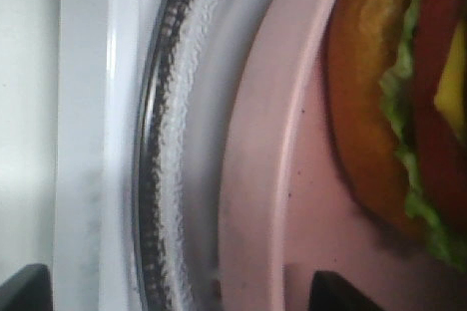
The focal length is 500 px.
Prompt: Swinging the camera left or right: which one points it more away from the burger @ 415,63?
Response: left

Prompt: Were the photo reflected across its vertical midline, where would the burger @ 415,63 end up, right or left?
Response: left

